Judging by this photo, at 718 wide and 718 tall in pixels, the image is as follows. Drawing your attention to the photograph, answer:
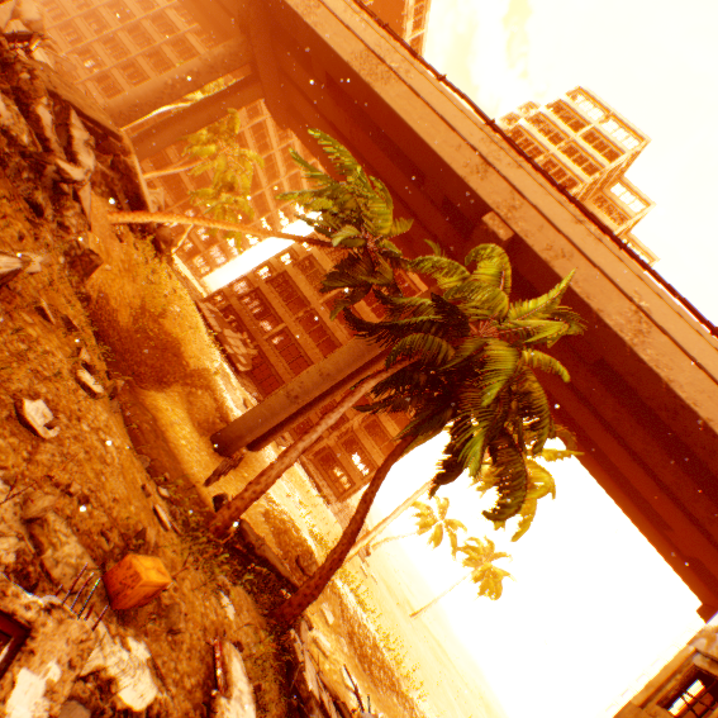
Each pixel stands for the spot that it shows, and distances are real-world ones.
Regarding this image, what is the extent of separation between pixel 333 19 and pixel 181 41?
32.5m

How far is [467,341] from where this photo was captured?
12231 mm

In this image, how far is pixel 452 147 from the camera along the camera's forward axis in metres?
20.9

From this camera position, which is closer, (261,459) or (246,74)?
(261,459)

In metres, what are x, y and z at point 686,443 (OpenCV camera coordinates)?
(14.55, 3.76, 17.96)

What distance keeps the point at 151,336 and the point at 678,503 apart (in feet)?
90.8

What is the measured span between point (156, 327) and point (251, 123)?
128ft

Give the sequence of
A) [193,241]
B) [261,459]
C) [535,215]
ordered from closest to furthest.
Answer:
[535,215] < [261,459] < [193,241]

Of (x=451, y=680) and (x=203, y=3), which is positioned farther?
(x=451, y=680)

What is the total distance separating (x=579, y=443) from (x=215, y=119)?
117ft

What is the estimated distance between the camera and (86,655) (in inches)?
106

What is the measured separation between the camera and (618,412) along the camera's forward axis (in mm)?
20699

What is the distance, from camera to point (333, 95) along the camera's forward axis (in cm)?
2710

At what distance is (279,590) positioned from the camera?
40.9 ft

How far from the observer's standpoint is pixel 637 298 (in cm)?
1783

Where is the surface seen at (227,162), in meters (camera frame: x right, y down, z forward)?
(-10.50, -15.65, 32.31)

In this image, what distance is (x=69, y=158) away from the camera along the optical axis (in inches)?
427

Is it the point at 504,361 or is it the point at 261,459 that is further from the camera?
the point at 261,459

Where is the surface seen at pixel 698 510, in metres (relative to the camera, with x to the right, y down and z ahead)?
(16.70, 7.47, 19.92)

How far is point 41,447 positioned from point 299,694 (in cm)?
641

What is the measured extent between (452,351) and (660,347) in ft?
37.2

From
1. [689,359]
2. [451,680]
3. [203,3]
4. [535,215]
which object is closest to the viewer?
[689,359]

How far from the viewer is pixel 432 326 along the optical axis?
1421cm
